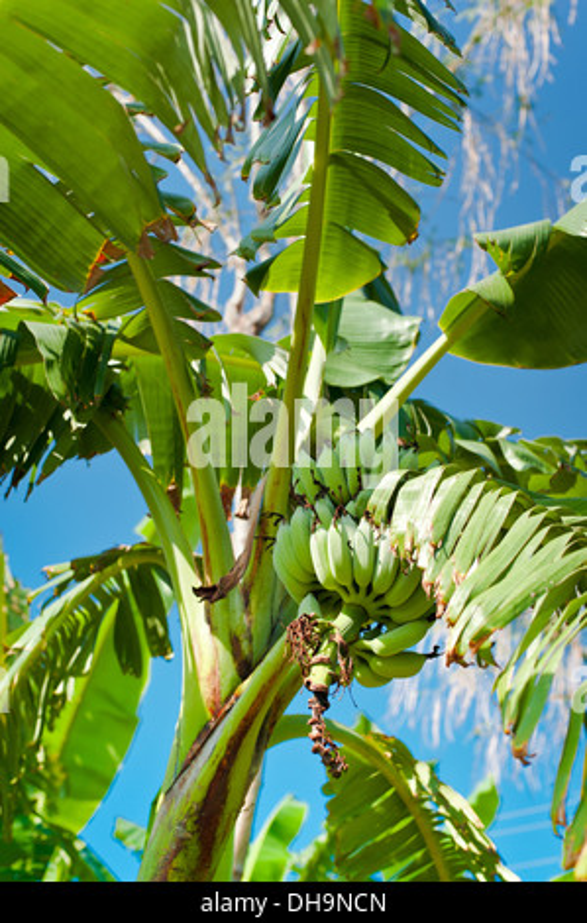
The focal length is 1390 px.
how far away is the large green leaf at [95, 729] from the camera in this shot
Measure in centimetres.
455
